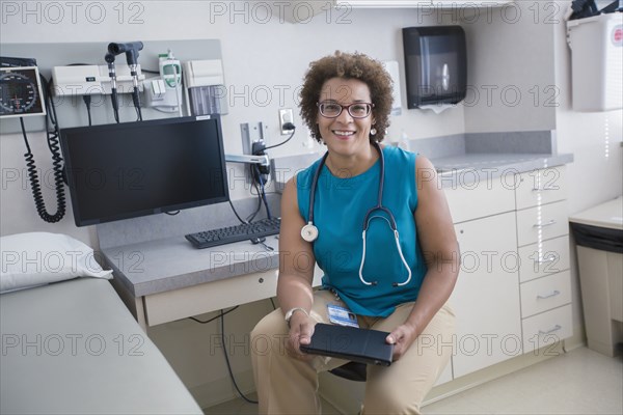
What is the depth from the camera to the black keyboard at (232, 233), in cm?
214.6
